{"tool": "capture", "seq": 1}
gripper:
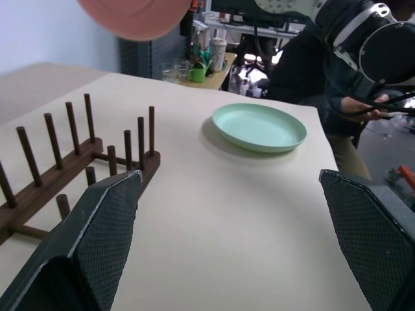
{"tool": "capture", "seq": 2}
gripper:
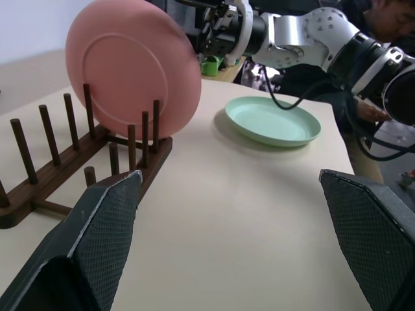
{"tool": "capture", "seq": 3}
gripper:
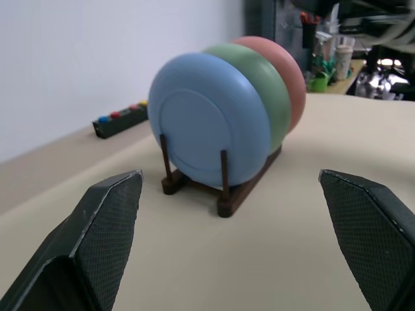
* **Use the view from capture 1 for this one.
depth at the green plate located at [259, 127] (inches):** 21.7
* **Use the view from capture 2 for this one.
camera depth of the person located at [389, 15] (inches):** 34.0
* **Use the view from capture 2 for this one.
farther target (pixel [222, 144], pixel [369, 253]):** pixel [222, 144]
